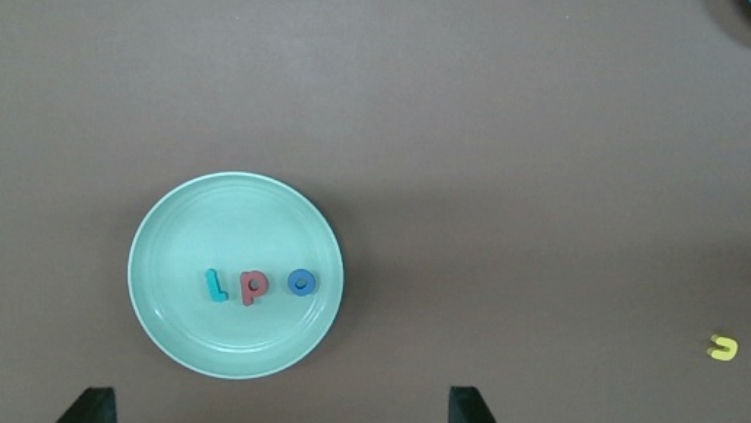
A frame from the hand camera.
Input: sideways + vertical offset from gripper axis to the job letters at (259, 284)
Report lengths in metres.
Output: left 0.048 m, down 0.062 m
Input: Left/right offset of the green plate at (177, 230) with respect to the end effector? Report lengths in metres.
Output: left 0.123 m
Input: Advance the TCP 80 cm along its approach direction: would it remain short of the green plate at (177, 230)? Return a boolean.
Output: false
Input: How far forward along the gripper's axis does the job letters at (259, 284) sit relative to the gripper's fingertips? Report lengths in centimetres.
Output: about 36.5 cm
